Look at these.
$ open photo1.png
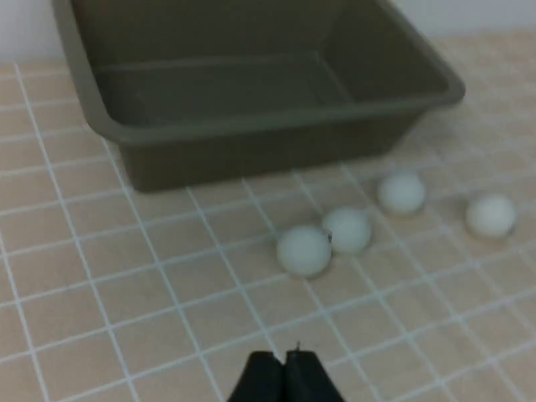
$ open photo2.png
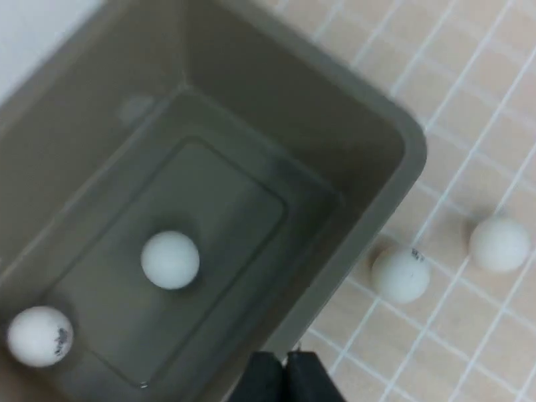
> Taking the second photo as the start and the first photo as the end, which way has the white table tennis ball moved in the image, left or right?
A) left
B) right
B
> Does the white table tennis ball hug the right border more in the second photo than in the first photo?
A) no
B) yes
A
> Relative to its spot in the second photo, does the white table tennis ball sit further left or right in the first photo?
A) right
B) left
A
